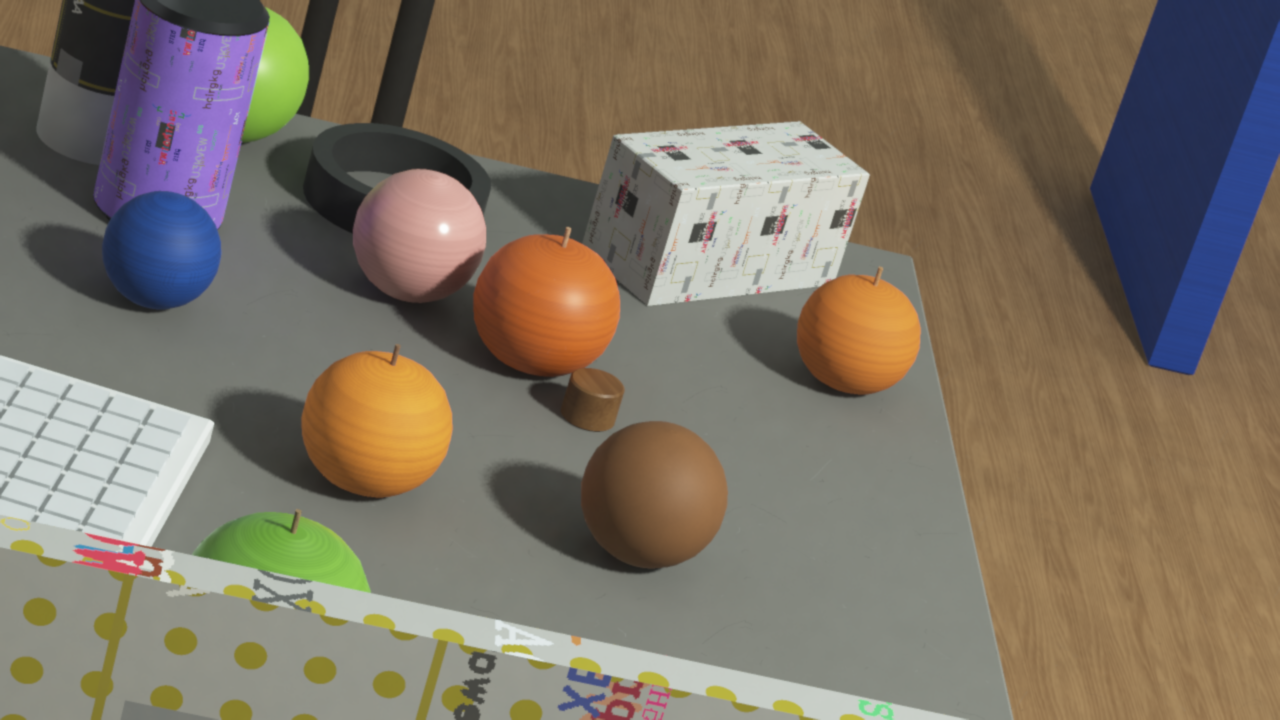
Prompt: Which has more distance from the camera: pixel (52, 647) or the can at (182, 101)? Use a full sentence.
Response: Comparing the can at (182, 101) with pixel (52, 647), the object at greater depth is the can at (182, 101).

Prompt: Work out how far pixel (681, 536) is from the camera's viewpoint. Tell me briefly.
Response: The distance from the camera to pixel (681, 536) is 1.54 metres.

Prompt: Verify: the ball at (419, 236) has smaller depth from the camera than pixel (626, 122).
Response: Yes.

